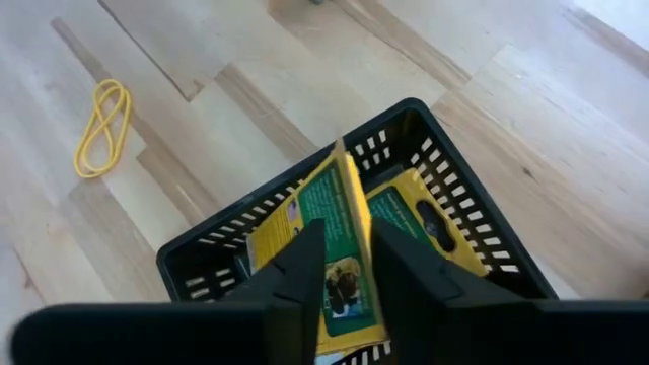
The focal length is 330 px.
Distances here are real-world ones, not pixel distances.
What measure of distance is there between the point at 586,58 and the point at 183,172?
267 mm

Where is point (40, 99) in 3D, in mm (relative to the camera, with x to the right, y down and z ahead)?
(-231, -67, 268)

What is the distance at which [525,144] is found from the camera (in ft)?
0.634

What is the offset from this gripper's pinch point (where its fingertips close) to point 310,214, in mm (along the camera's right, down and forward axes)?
(-15, -6, 17)

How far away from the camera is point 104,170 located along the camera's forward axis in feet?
0.802

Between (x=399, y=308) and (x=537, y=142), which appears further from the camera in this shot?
(x=537, y=142)

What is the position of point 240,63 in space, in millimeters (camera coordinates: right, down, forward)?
(-59, -85, 238)

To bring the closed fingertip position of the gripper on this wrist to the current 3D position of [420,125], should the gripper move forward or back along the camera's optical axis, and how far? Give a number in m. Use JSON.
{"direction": "forward", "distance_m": 0.050}

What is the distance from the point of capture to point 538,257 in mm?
183

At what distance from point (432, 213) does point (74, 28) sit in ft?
1.043

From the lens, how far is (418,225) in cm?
18.5

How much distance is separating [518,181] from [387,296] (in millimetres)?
144

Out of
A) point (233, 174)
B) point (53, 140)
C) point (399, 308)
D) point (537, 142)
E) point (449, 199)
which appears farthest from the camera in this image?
point (53, 140)

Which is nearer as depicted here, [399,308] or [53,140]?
[399,308]

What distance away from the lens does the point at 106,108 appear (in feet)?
0.832

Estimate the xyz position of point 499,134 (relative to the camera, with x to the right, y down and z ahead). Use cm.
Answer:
(10.6, -2.8, 19.7)

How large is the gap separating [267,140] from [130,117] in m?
0.112

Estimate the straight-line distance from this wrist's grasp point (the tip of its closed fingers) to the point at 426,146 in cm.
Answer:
8.3

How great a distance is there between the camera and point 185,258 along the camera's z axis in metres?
0.174

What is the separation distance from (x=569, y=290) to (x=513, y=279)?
0.058 m

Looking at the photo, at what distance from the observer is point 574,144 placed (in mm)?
188

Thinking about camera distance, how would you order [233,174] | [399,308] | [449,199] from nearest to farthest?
1. [399,308]
2. [449,199]
3. [233,174]

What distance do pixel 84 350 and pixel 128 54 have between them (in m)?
0.284

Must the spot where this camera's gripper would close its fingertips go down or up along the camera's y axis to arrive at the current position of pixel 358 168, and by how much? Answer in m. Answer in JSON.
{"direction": "up", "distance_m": 0.026}

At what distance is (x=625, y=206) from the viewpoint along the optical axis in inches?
7.03

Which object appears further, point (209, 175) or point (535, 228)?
point (209, 175)

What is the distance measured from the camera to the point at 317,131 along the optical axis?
0.219 meters
